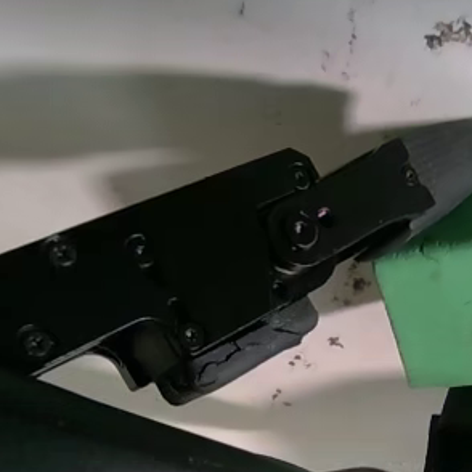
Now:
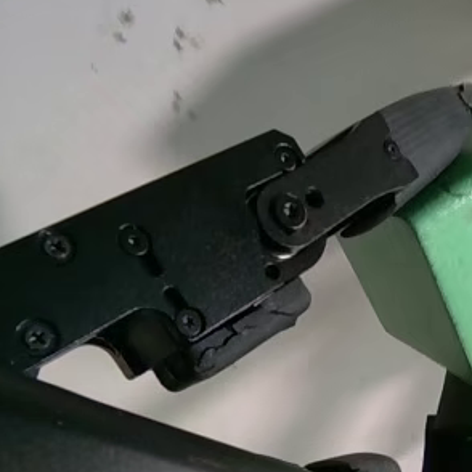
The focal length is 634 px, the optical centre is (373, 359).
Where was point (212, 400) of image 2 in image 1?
out of view
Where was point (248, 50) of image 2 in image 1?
[358, 386]
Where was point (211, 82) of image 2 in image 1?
[315, 396]
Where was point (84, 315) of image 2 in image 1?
on the gripper
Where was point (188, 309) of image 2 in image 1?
on the gripper
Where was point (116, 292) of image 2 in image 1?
on the gripper
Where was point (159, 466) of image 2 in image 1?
on the gripper
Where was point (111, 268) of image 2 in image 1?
on the gripper
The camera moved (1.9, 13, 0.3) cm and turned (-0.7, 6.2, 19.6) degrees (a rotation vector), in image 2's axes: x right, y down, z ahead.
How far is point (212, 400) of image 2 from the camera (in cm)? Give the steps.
Same point in image 1: out of view, so can't triangulate
Depth ≈ 38.2 cm
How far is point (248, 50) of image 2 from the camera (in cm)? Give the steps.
Same point in image 1: (358, 386)
Lens distortion: small
With the camera's turn undone = (358, 386) rotated by (0.7, -6.2, -19.6) degrees = (299, 394)
Parallax in y = 394 − 50 = 344 px
Pixels from centre = 394 − 359 = 35 px
Depth = (focal length × move down − pixels from centre × move ahead) ÷ parallax = (634 × 13 − 35 × 0.3) ÷ 344 = (8242 − 10.5) ÷ 344 = 8231.5 ÷ 344 = 23.9 cm
